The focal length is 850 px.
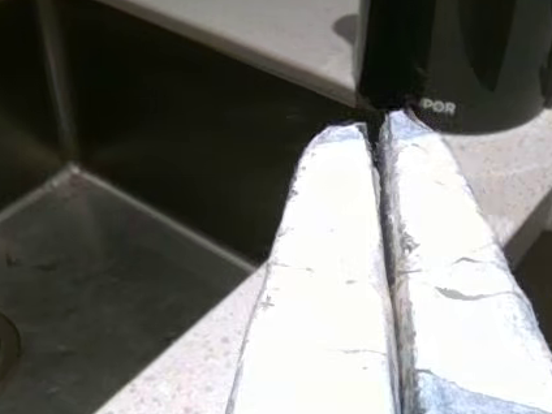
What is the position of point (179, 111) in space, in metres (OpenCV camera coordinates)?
(-0.085, -0.084, 0.741)

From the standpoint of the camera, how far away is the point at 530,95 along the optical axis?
558 millimetres

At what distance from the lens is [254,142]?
0.699 metres

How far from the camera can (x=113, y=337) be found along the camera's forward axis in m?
0.714

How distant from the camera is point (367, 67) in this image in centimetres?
57.6

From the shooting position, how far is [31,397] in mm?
670

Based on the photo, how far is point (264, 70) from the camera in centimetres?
65.4

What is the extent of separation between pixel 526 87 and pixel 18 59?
46.2 centimetres

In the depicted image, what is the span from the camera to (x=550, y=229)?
54.5 centimetres

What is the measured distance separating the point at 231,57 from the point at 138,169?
7.72 inches

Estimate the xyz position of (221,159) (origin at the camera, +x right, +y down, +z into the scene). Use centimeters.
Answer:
(-4.7, -4.2, 73.7)

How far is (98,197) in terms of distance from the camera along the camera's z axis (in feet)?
2.773

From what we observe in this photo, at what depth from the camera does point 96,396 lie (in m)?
0.668

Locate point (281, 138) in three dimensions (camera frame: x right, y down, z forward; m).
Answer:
(0.004, -0.055, 0.676)
